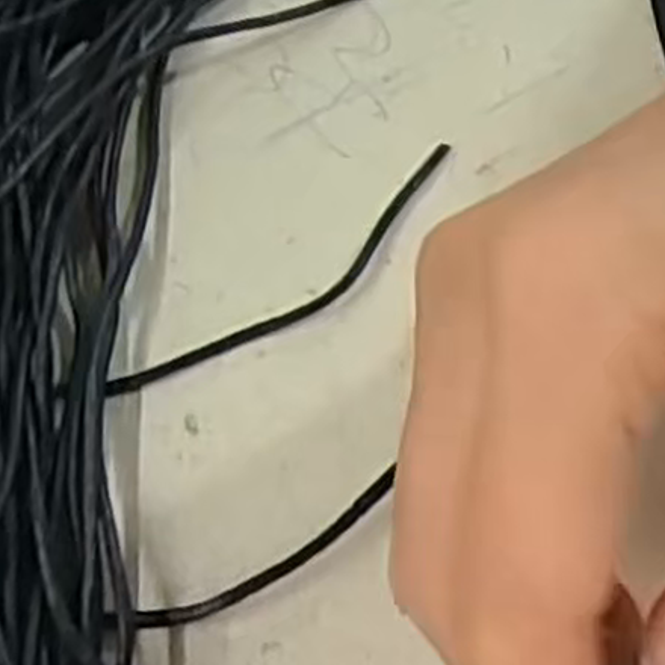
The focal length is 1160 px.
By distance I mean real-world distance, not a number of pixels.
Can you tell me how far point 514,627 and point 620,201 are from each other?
53mm

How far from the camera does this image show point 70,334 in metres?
0.257

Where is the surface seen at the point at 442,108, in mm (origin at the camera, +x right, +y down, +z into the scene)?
(26, -54, 274)

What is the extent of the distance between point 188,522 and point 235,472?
0.013 meters

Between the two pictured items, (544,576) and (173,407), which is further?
(173,407)

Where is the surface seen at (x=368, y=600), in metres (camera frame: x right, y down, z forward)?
(0.007, 0.051, 0.225)

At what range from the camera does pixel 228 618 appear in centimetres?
22.5

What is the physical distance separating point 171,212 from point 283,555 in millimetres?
89

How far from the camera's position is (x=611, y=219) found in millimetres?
140

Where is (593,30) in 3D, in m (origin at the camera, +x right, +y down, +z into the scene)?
(0.065, -0.075, 0.282)

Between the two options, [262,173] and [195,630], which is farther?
[262,173]

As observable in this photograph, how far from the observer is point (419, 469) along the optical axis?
15.4 cm

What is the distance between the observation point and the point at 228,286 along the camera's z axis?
0.260 metres

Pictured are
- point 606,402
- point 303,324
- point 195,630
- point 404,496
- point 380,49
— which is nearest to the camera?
point 606,402

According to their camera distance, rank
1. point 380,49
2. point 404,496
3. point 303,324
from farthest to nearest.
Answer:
1. point 380,49
2. point 303,324
3. point 404,496

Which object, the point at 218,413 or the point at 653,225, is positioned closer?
the point at 653,225

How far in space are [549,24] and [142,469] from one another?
146 millimetres

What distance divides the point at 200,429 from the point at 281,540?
3.1cm

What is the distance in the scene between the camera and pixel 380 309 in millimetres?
252

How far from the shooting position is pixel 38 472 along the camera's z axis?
23.5 cm

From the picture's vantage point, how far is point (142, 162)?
0.905 feet

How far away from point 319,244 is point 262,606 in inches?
3.18

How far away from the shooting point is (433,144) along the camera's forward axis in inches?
10.56
